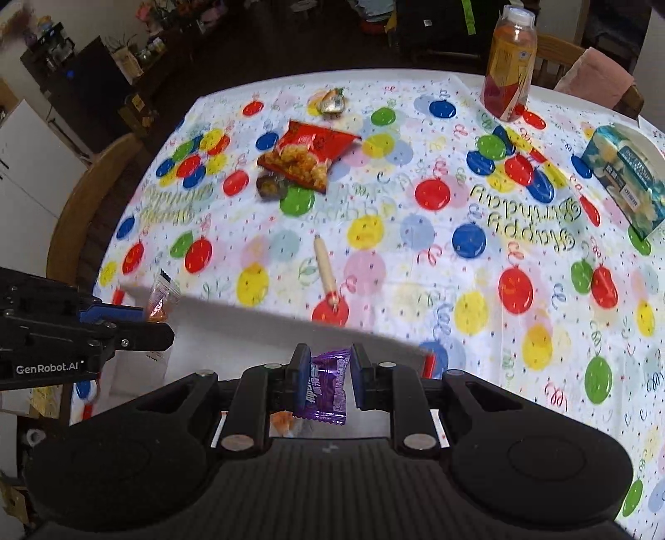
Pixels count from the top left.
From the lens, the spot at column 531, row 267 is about 288 millimeters away.
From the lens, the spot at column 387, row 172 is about 373 millimeters away.
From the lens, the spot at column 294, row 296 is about 328 millimeters away.
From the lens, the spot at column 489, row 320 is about 278 millimeters away.
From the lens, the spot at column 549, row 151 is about 343 millimeters away.
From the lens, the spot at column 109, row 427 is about 51 millimeters away.
